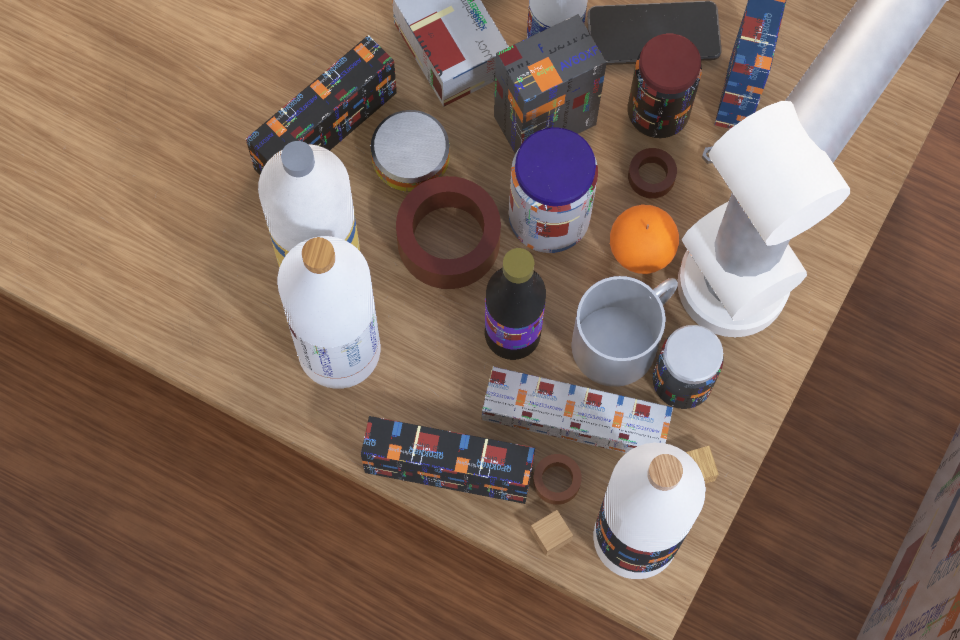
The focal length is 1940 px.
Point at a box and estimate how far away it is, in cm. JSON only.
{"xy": [447, 459], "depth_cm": 193.8}
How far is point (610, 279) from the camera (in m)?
1.983
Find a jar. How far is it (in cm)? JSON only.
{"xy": [664, 85], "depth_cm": 201.1}
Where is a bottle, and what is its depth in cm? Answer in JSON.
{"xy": [330, 311], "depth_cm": 181.6}
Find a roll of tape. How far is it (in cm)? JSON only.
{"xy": [565, 464], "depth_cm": 200.8}
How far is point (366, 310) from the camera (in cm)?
186.6
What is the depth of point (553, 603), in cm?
267.9
